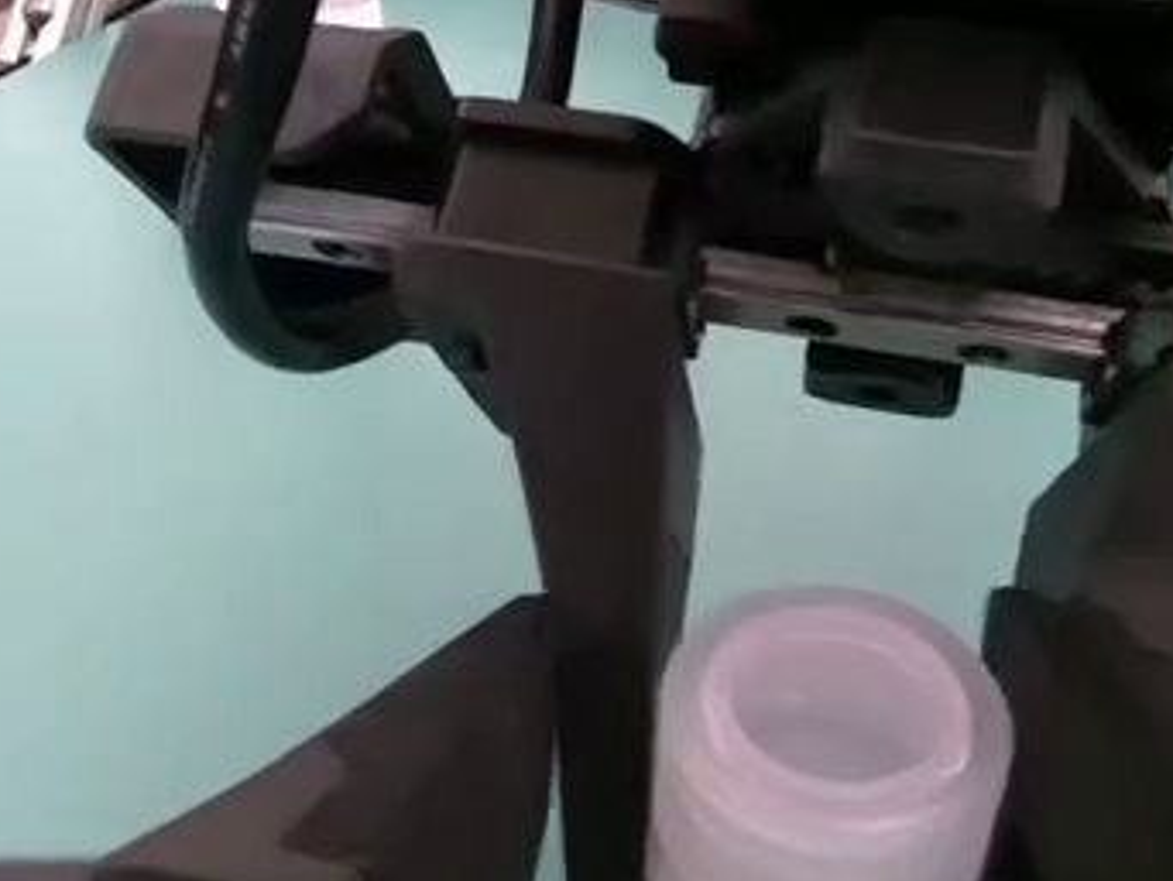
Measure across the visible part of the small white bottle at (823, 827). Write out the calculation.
Physical size ≈ 2.9 cm
Opposite edges: (654, 815), (993, 839)
Apparent size = √((993 - 654)² + (839 - 815)²) = 340 px
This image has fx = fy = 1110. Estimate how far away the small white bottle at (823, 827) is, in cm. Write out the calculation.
Depth = focal length × physical size / apparent size = 1110 × 2.9 / 340 = 9.5 cm
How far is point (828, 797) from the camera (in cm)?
9.0
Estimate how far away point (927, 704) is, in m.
0.097
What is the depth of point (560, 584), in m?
0.107
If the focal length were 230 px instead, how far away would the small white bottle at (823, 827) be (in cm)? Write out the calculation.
Depth = focal length × physical size / apparent size = 230 × 2.9 / 340 = 2.0 cm
